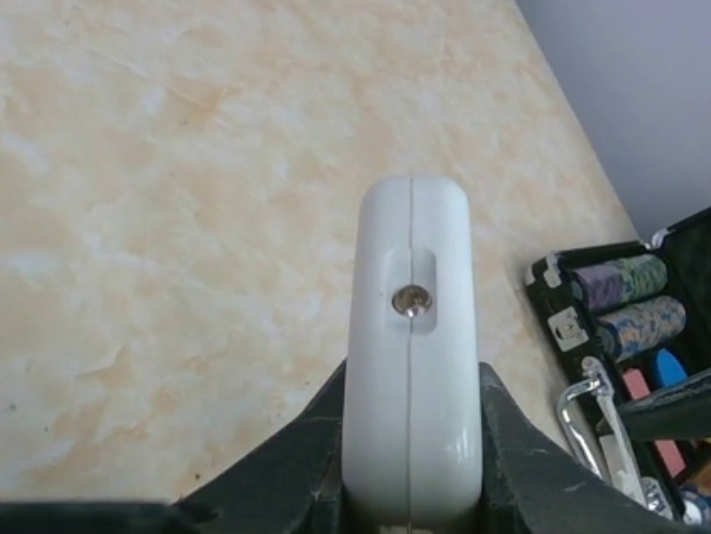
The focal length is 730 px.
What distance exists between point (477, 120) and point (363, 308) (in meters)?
0.586

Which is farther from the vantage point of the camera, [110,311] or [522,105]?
[522,105]

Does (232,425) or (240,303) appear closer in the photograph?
(232,425)

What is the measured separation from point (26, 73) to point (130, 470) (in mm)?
197

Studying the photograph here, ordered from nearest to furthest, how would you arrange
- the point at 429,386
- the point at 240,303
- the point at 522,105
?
the point at 429,386, the point at 240,303, the point at 522,105

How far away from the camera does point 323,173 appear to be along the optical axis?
1.570ft

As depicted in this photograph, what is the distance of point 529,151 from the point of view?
70.7cm

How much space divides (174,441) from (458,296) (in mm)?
251

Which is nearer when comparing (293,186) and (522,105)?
(293,186)

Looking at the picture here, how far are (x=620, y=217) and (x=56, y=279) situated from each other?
0.633m

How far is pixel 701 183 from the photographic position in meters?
0.804

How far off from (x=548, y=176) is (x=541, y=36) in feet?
1.010

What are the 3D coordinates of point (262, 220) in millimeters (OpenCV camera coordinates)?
(-52, -26, 421)

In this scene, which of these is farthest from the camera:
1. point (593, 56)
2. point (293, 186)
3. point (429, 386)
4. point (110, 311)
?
point (593, 56)

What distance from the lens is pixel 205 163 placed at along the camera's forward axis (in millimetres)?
412

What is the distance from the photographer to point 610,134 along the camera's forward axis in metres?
0.874

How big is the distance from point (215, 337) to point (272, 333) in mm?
35

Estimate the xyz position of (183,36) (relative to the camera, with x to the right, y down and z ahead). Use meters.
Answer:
(-0.102, -0.138, 0.451)

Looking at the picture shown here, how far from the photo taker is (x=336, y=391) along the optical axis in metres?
0.122

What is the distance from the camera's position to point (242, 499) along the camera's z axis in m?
0.080

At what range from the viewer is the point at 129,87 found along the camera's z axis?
40.2 centimetres

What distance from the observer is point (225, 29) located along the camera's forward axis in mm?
480

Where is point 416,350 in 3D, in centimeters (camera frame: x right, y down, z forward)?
(0.8, 1.1, 9.7)
